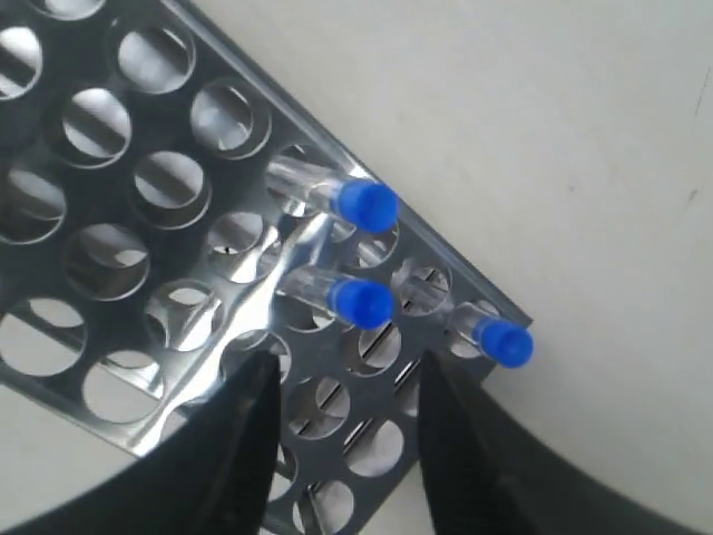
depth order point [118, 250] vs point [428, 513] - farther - Point [428, 513].
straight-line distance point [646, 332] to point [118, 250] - 295 mm.
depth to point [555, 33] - 270 mm.
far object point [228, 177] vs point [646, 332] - Point [646, 332].
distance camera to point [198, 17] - 143 mm.
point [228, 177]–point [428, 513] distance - 236 mm.
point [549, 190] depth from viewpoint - 287 mm.
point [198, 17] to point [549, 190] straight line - 204 mm.
